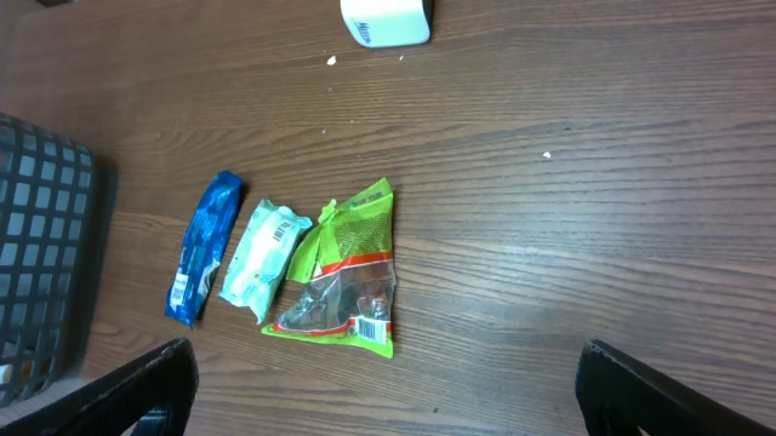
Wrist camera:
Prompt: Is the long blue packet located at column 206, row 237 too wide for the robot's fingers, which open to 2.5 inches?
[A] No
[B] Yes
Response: A

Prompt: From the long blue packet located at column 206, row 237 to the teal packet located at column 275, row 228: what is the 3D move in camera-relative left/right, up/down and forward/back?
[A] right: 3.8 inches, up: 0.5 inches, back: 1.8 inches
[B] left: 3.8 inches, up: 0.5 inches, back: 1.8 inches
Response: A

